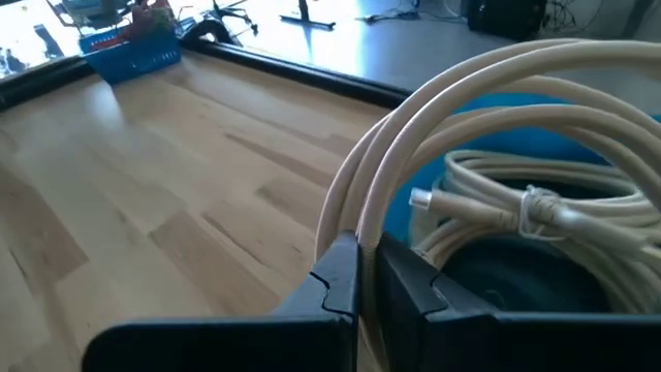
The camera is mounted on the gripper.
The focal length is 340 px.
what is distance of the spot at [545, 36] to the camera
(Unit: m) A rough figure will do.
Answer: 2.35 m
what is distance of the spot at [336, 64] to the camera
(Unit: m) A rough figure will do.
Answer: 2.55 m
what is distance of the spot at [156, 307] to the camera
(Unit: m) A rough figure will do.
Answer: 0.25 m
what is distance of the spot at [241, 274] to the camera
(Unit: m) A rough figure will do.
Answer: 0.26 m
